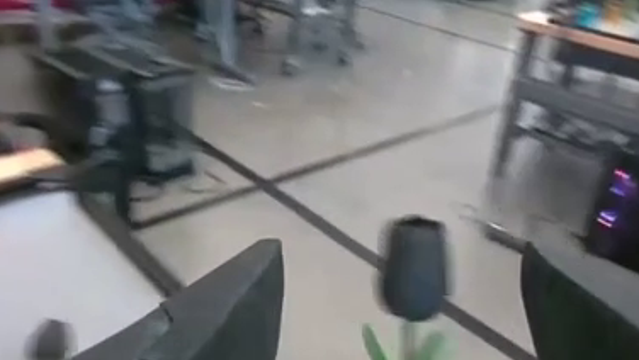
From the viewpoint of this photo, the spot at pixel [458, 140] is 317 cm away.
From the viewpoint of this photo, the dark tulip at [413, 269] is 23 cm away.
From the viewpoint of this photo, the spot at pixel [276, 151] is 288 cm away.
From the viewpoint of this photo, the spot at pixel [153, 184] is 252 cm away.
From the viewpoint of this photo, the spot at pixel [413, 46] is 480 cm away.
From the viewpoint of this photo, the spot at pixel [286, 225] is 229 cm away.
